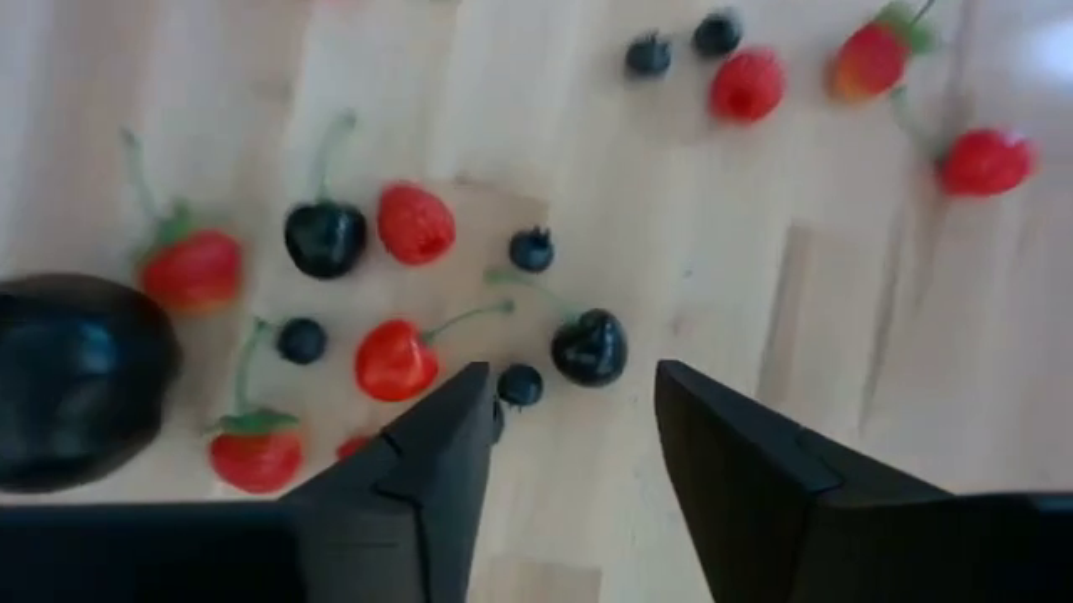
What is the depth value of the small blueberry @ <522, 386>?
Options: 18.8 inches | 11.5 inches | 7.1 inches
7.1 inches
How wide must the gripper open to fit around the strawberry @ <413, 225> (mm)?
23 millimeters
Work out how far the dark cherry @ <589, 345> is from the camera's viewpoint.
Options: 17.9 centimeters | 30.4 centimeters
17.9 centimeters
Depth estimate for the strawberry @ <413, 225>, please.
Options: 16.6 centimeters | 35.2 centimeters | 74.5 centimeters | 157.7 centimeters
16.6 centimeters
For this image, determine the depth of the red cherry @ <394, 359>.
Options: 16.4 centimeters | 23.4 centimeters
16.4 centimeters
